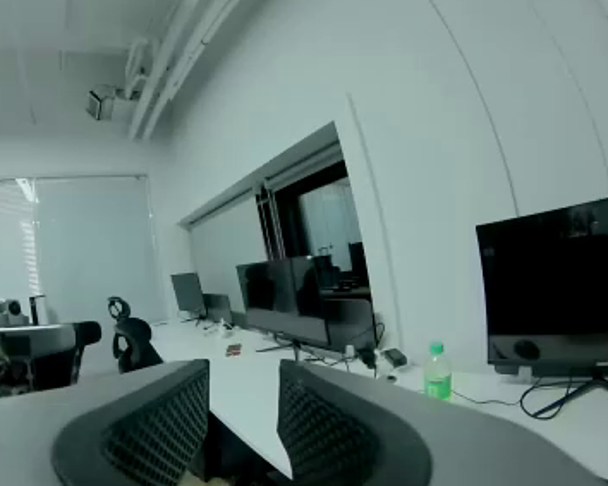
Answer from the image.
The surface at (189, 155) is at a depth of 7.2 feet.
Of the two, the surface at (127, 285) and the surface at (81, 330), the farther is the surface at (127, 285).
The distance from the camera to the surface at (112, 315) is 5.0 feet.
